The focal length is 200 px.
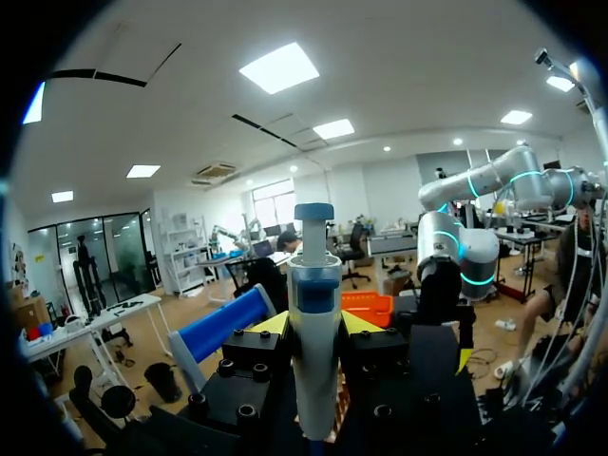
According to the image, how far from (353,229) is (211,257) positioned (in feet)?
11.68

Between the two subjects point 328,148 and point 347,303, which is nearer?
point 347,303

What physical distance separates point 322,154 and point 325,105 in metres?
1.84

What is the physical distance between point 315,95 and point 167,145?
2194mm

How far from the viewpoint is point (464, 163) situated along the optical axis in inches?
166.91

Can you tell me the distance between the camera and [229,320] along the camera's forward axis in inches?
15.08

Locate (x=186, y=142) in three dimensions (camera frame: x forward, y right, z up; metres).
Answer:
(2.314, -1.880, 1.406)

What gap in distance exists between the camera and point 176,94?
1.25 meters

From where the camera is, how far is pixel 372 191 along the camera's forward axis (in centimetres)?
514.9

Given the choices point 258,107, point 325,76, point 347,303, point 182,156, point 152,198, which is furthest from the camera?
point 152,198

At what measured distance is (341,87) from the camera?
1867 mm

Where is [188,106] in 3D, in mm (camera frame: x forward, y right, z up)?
(1541, -1369, 1434)

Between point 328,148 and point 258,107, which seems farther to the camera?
point 328,148

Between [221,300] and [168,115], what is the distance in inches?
115.43

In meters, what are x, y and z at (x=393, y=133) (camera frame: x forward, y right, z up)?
(3.372, 1.577, 2.055)

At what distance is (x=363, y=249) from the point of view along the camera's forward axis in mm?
3690

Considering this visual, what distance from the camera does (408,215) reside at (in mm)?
4935

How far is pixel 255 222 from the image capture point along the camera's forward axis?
378.9cm

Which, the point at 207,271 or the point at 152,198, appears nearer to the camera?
the point at 152,198

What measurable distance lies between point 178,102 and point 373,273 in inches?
154.52

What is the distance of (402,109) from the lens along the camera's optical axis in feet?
7.97

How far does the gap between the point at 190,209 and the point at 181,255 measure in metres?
1.29

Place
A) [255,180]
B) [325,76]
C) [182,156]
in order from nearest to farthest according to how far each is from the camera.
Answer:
1. [325,76]
2. [182,156]
3. [255,180]
